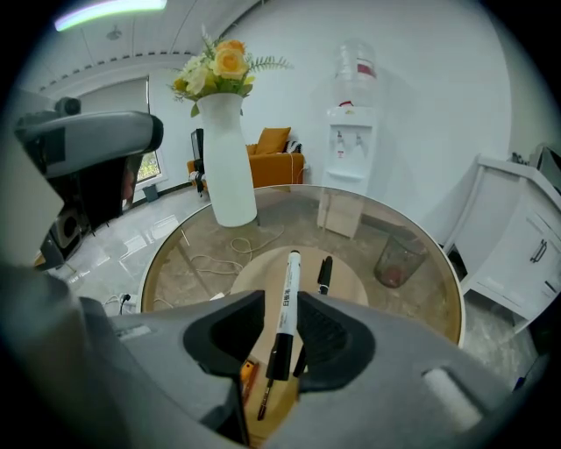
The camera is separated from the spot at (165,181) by 2.16 m.
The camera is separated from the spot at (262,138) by 1.28 m.
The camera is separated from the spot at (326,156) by 0.78 m.
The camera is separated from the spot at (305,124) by 1.05 m.
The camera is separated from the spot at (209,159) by 0.19 m.
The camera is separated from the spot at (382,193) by 0.88 m.
